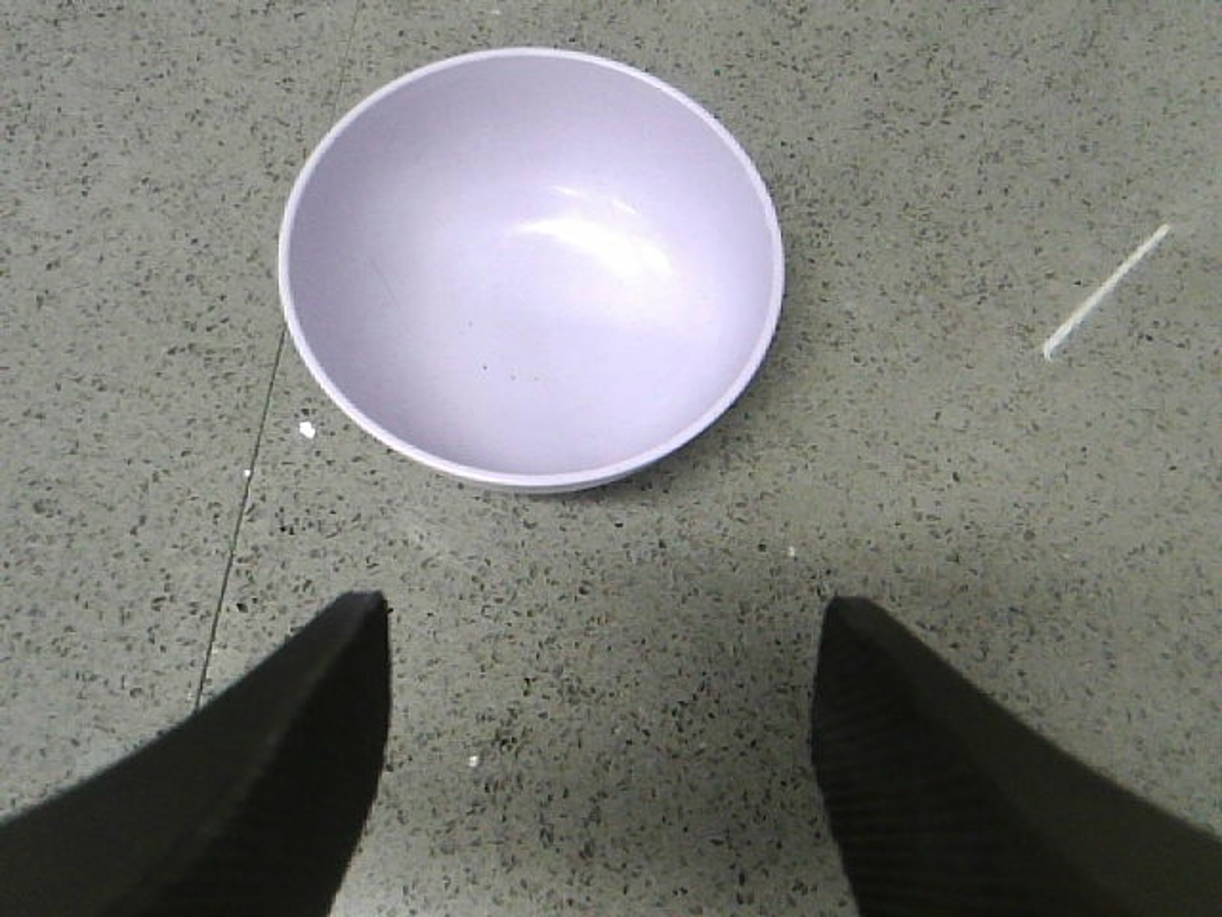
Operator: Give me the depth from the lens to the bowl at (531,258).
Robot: Approximately 30.2 cm
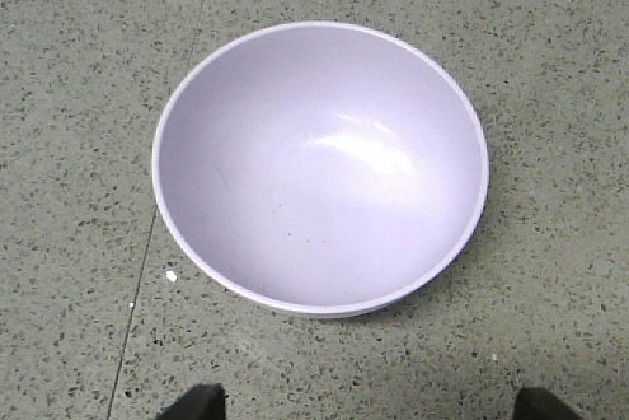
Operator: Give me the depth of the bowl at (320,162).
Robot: Approximately 30.2 cm
